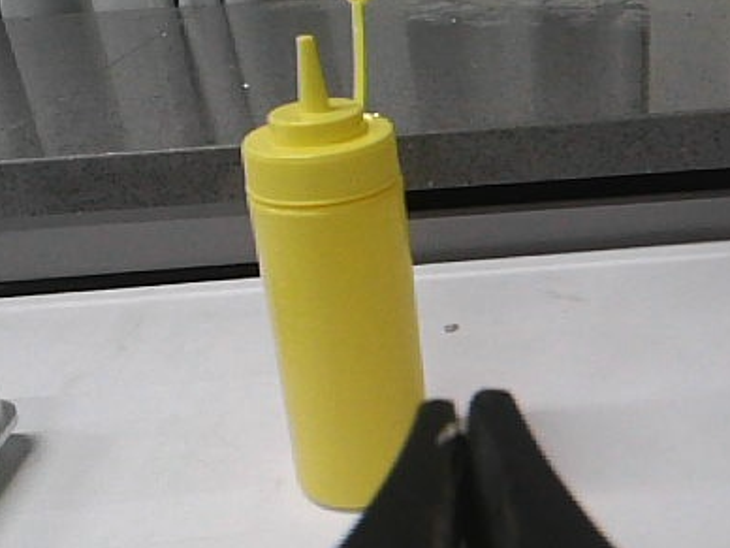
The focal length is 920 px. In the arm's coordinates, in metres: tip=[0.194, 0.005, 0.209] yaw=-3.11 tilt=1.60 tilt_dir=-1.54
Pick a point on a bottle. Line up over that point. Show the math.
Bottle: at (333, 290)
Where the gripper would land: below the picture
Gap right in the picture ≈ -0.065 m
Gap up in the picture ≈ 0.222 m
Picture right, in the arm's axes = (cos(yaw), sin(yaw)) = (cos(-3.11), sin(-3.11)) = (-1.000, -0.032)
Picture up, in the arm's axes = (-sin(yaw), cos(yaw)) = (0.032, -1.000)
Move = gap right × picture right + gap up × picture up = -0.065 × (-1.000, -0.032) + 0.222 × (0.032, -1.000) = (0.072, -0.220) m
Target = tip + move = (0.194, 0.005) + (0.072, -0.220) = (0.266, -0.215) m
Length of the move = √(0.072² + (-0.220)²) = 0.231 m
Lined up to begin with (within 0.02 m)? 0.231 ≥ 0.02, so no
